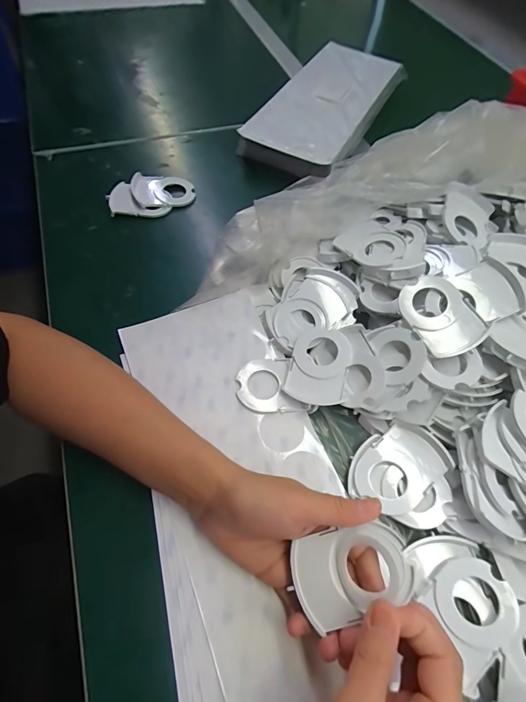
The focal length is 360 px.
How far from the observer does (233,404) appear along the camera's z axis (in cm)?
33.5

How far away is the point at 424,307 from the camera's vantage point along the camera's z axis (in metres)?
0.33

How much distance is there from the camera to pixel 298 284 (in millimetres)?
375

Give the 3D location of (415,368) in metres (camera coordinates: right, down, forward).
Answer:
(0.132, 0.015, 0.314)

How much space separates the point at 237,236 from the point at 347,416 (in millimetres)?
229

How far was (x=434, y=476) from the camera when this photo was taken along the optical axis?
298 mm

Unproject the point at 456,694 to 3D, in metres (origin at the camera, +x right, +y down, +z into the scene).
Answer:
(0.100, 0.177, 0.186)

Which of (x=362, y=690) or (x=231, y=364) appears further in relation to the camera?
(x=231, y=364)

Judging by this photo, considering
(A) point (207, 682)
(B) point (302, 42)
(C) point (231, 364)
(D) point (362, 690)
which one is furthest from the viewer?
(B) point (302, 42)

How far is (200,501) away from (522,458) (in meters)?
0.24

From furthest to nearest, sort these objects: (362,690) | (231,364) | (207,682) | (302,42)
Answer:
1. (302,42)
2. (231,364)
3. (207,682)
4. (362,690)

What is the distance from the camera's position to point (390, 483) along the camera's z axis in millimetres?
300

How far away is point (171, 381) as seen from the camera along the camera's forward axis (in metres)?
0.34

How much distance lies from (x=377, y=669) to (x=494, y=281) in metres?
0.30

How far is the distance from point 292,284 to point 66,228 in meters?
0.29

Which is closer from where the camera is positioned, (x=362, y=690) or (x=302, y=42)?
(x=362, y=690)

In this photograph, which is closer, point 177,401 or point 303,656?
point 303,656

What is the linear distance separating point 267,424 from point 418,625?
0.571ft

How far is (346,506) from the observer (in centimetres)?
23.6

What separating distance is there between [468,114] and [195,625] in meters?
0.53

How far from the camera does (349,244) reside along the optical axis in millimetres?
395

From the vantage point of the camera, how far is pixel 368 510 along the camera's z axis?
0.23m

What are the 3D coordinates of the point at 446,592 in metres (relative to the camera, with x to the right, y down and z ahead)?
(0.133, 0.176, 0.262)
